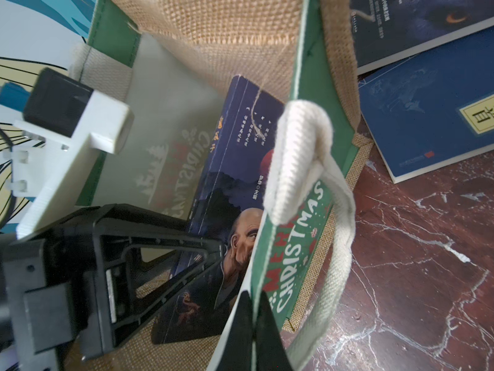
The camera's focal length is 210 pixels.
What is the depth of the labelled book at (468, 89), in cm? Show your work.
Actual span: about 11.6 cm
Edges: (451, 42), (491, 149)
Span in pixels = sqrt((491 - 451)^2 + (149 - 42)^2) = 114 px
Distance = focal length * actual span / span in pixels = 210 * 11.6 / 114 = 21.4 cm
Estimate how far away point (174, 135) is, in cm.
21.8
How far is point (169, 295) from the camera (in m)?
0.136
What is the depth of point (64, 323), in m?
0.097
